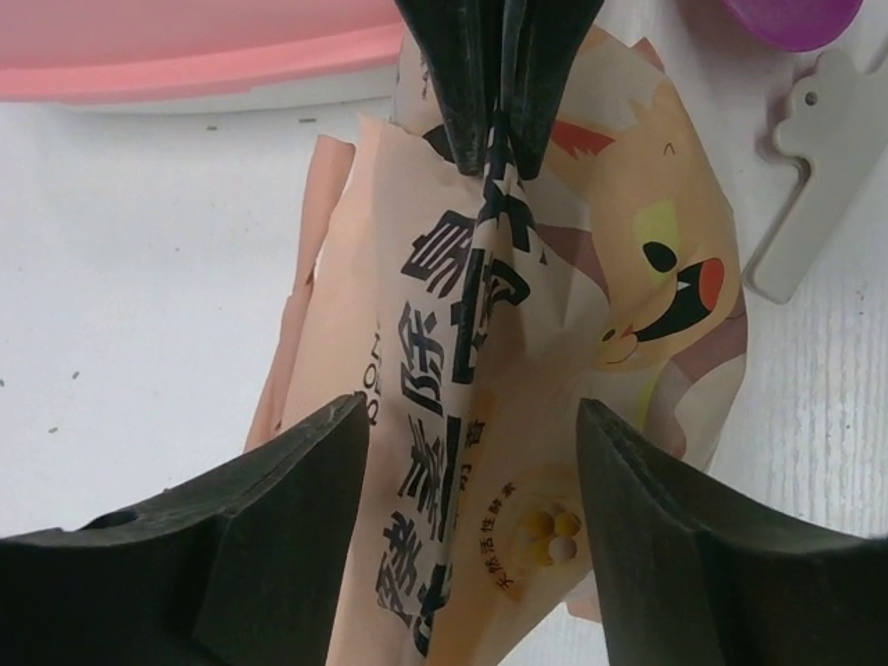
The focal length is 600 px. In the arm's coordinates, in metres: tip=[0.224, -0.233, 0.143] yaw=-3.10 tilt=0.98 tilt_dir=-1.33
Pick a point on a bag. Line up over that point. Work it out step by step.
Bag: at (515, 299)
Where the gripper would land: (473, 406)
Gap right in the picture ≈ 0.016 m
Gap up in the picture ≈ 0.024 m
Picture right, in the arm's axes = (cos(yaw), sin(yaw)) = (cos(-3.10), sin(-3.10)) = (-0.999, -0.042)
Picture up, in the arm's axes = (-sin(yaw), cos(yaw)) = (0.042, -0.999)
Move = gap right × picture right + gap up × picture up = 0.016 × (-0.999, -0.042) + 0.024 × (0.042, -0.999) = (-0.015, -0.025) m
Target = tip + move = (0.224, -0.233) + (-0.015, -0.025) = (0.209, -0.258) m
Distance to move = √((-0.015)² + (-0.025)²) = 0.029 m
Already lined up (within 0.02 m)? 0.029 ≥ 0.02, so no
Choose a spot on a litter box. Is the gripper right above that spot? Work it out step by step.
Litter box: at (131, 56)
Where the gripper would land: (473, 406)
Gap right in the picture ≈ -0.172 m
Gap up in the picture ≈ 0.144 m
Picture right, in the arm's axes = (cos(yaw), sin(yaw)) = (cos(-3.10), sin(-3.10)) = (-0.999, -0.042)
Picture up, in the arm's axes = (-sin(yaw), cos(yaw)) = (0.042, -0.999)
Move = gap right × picture right + gap up × picture up = -0.172 × (-0.999, -0.042) + 0.144 × (0.042, -0.999) = (0.178, -0.137) m
Target = tip + move = (0.224, -0.233) + (0.178, -0.137) = (0.402, -0.370) m
Distance to move = √(0.178² + (-0.137)²) = 0.225 m
Lined up (within 0.02 m)? 0.225 ≥ 0.02, so no
